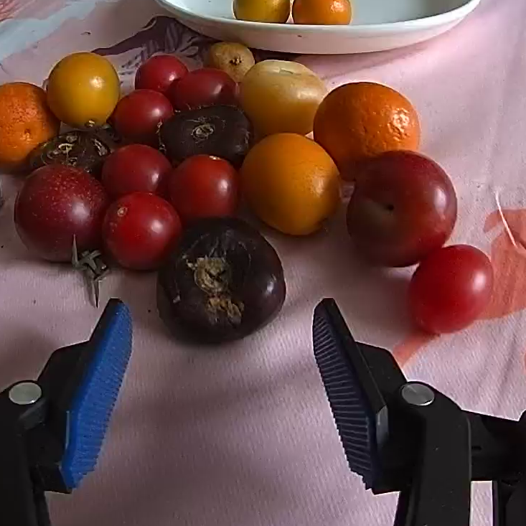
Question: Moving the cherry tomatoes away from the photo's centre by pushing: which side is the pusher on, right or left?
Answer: right

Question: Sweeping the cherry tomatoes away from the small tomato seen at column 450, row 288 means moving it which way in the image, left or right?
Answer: left

